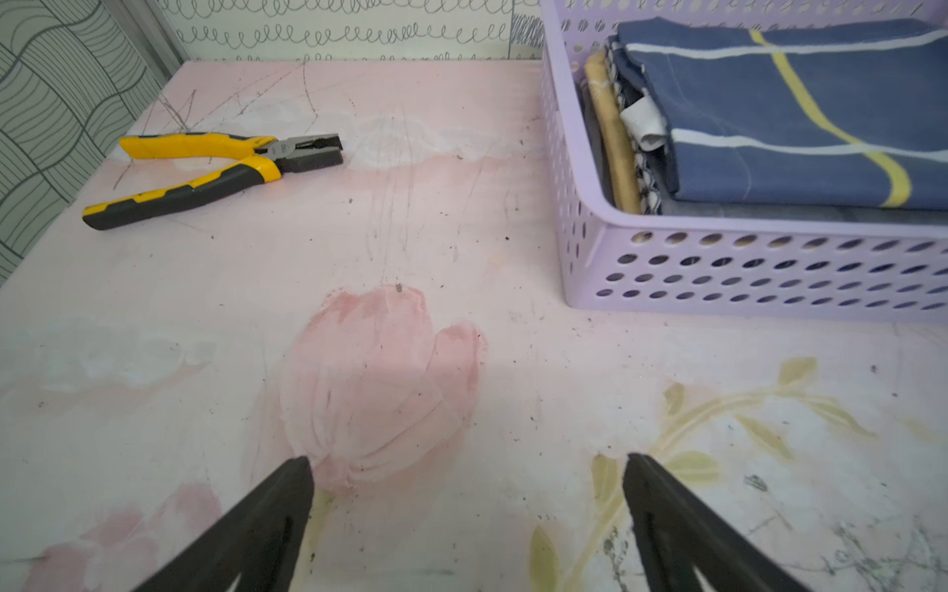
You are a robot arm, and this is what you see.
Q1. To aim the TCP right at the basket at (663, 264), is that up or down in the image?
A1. up

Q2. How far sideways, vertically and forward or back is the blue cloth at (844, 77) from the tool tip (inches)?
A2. 9.7 inches to the right, 4.2 inches up, 7.5 inches forward

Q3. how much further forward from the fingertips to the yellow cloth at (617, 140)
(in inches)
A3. 7.0 inches

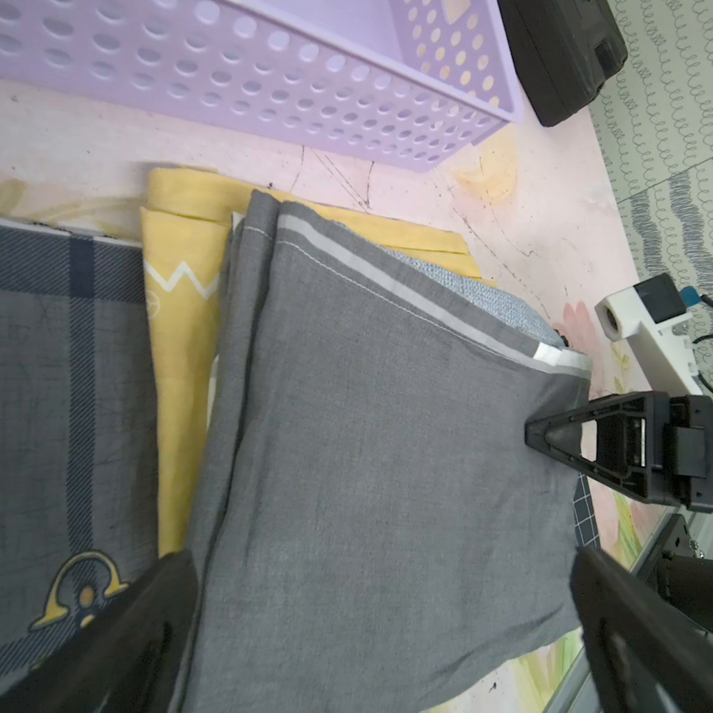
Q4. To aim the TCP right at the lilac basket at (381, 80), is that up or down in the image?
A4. up

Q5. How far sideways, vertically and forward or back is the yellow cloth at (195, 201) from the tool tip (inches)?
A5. 3.4 inches to the left, 2.4 inches up, 5.0 inches forward

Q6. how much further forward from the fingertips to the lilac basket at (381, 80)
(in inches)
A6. 6.9 inches

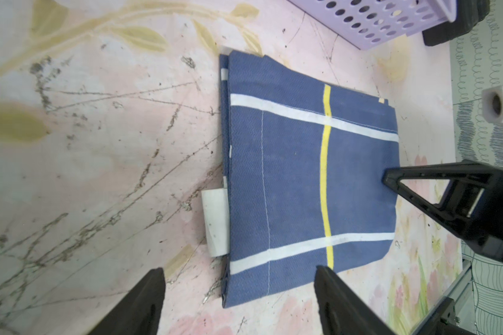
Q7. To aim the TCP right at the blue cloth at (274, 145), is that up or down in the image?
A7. up

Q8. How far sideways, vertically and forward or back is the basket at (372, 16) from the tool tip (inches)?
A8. 5.1 inches to the right, 4.8 inches up, 7.0 inches forward

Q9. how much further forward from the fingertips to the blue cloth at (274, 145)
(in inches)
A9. 3.5 inches

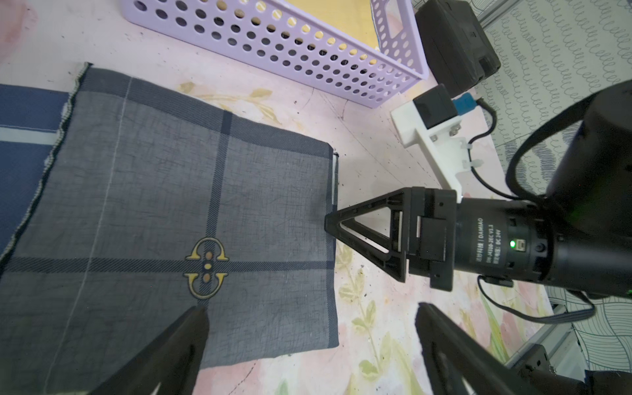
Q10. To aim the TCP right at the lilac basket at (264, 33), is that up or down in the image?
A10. up

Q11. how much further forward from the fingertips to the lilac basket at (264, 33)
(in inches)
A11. 7.4 inches

